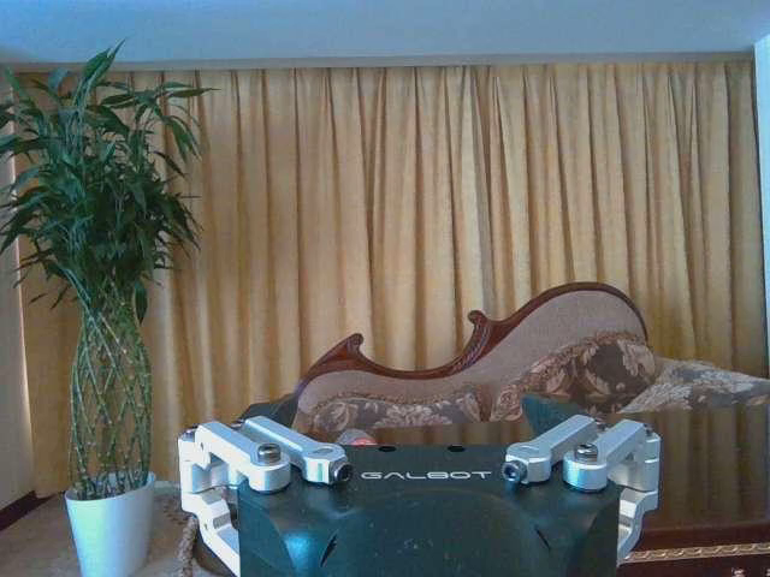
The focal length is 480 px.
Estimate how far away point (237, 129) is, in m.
2.636
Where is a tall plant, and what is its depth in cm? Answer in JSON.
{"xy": [102, 219], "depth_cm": 184.7}
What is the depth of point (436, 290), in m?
2.707
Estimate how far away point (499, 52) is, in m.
2.462
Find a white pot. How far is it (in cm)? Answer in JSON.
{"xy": [111, 528], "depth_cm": 184.4}
